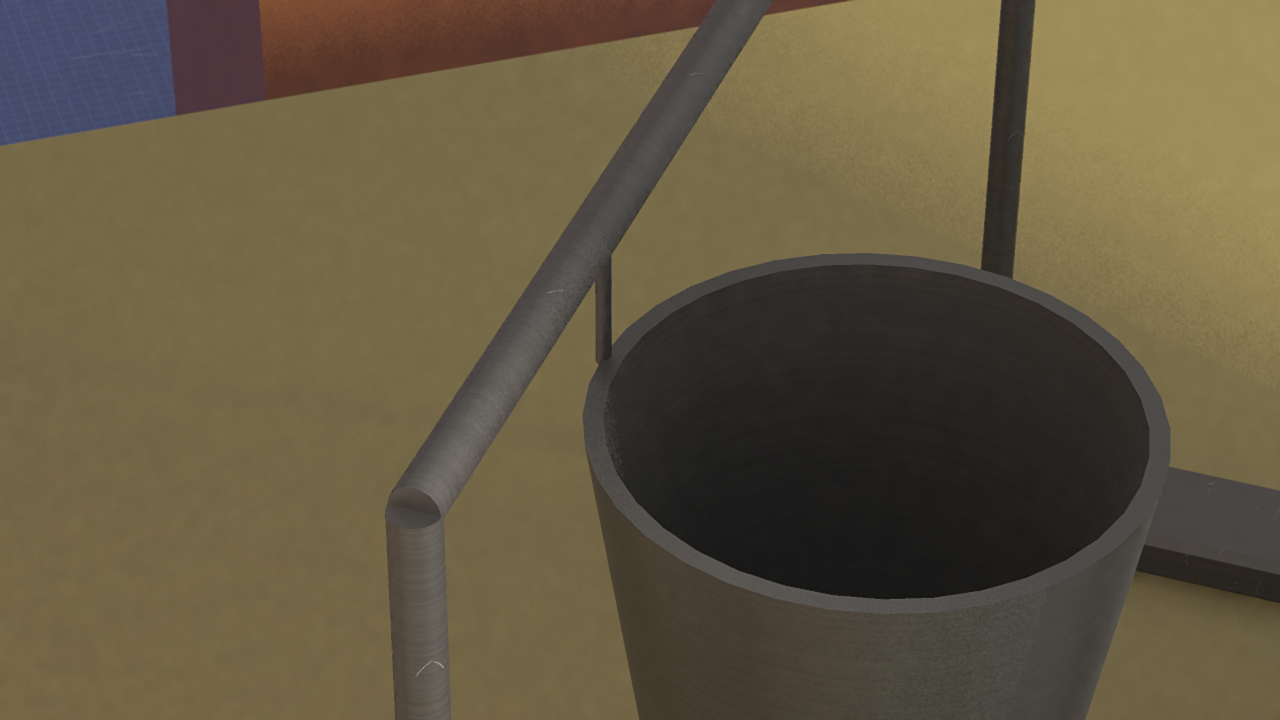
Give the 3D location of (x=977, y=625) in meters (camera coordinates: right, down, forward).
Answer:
(0.045, 0.036, 0.477)

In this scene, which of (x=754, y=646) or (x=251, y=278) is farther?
(x=251, y=278)

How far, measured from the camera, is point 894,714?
48.8 cm

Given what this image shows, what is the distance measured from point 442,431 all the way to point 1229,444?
0.443 m

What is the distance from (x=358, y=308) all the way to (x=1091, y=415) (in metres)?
0.410

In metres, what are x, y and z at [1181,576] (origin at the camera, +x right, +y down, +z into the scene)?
(0.126, 0.050, 0.823)

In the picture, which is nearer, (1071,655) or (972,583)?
(1071,655)

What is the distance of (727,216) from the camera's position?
0.946 m

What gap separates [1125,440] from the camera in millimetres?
517

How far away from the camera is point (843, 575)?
22.17 inches

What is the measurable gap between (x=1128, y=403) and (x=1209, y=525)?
0.316 metres

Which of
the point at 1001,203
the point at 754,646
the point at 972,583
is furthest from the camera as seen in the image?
the point at 1001,203

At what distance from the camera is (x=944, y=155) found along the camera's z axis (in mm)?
970

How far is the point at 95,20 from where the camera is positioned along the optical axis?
7.247 ft

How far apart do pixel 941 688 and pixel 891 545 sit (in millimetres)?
76

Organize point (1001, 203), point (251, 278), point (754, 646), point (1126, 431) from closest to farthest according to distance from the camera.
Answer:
1. point (754, 646)
2. point (1126, 431)
3. point (1001, 203)
4. point (251, 278)

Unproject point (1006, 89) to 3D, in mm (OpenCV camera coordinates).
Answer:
(80, -59, 776)

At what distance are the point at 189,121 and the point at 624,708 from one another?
269 millimetres

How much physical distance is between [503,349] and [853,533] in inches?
4.14

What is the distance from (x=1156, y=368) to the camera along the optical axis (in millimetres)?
892

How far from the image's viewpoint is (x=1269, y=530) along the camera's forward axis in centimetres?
82.2

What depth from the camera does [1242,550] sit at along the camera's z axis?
816mm

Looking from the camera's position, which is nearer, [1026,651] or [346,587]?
[1026,651]
